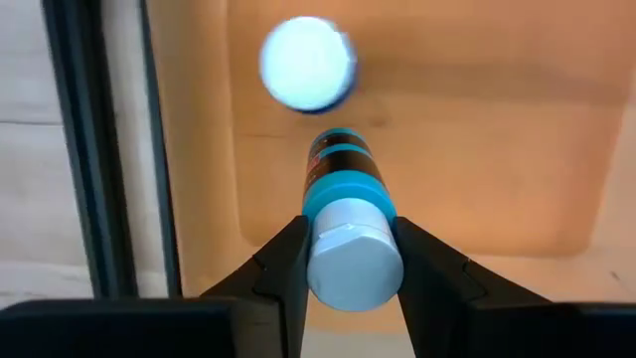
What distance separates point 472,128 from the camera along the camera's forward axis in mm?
193

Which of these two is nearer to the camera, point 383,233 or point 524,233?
point 383,233

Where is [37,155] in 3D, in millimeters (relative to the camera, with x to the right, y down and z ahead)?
(-193, -18, 217)

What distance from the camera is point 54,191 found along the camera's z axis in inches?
8.81

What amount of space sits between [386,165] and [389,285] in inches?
4.94

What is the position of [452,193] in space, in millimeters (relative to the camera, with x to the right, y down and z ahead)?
(85, 8, 205)

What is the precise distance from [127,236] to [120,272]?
0.083ft

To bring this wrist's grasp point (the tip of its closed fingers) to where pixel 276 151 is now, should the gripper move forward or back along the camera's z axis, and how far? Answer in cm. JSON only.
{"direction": "forward", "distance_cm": 9.6}

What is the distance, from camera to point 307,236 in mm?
94

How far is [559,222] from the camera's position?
206 mm

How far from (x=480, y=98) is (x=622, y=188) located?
107 mm

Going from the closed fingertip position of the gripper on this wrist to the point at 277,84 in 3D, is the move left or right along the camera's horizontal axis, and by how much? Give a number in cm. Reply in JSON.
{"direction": "left", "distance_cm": 2.3}

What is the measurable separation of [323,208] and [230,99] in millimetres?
127

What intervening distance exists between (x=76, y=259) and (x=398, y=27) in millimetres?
275

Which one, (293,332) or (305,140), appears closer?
(293,332)

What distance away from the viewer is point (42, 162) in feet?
0.717

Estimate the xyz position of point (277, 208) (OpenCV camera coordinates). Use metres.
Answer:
(-0.028, 0.018, 0.216)

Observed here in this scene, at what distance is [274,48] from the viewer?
95 millimetres

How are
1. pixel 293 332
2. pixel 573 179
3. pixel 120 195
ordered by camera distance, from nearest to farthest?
1. pixel 293 332
2. pixel 573 179
3. pixel 120 195

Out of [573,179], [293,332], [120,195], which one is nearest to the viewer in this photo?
[293,332]

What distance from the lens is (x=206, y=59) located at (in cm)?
18.9

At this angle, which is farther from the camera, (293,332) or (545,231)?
(545,231)

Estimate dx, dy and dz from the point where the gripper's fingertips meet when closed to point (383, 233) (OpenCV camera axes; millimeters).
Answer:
(7, -5, -24)

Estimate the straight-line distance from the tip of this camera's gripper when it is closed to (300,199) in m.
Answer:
0.107

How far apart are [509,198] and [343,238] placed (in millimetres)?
166

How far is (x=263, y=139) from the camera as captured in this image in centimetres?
20.4

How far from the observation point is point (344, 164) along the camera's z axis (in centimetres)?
11.8
